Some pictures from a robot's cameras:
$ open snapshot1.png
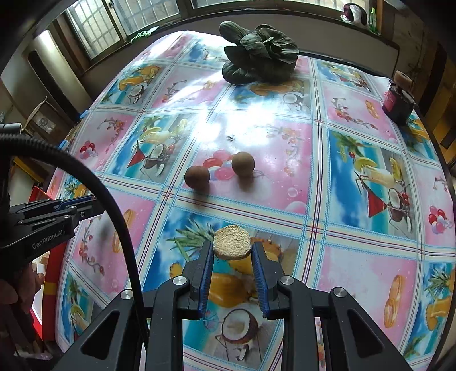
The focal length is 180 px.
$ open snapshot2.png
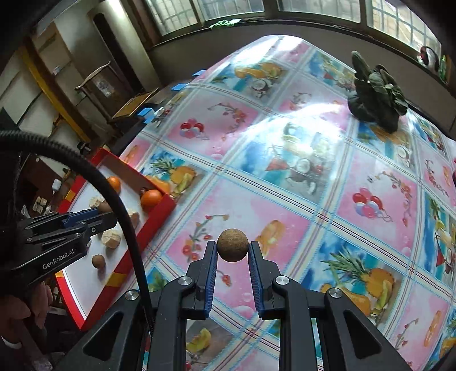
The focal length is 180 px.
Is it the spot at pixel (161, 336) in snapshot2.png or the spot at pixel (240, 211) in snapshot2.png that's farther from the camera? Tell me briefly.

The spot at pixel (240, 211) in snapshot2.png.

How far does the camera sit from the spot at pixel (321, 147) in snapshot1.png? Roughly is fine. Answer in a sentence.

It's about 17 cm away.

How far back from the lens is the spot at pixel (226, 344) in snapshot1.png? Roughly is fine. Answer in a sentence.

It's about 11 cm away.

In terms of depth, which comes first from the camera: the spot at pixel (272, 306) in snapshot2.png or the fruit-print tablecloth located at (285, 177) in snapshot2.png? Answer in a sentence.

The nearer one is the spot at pixel (272, 306) in snapshot2.png.

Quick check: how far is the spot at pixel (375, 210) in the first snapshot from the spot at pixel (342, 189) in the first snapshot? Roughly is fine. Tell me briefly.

Just about 4 cm.

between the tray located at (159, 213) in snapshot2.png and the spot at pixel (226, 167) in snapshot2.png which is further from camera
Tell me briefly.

The spot at pixel (226, 167) in snapshot2.png.

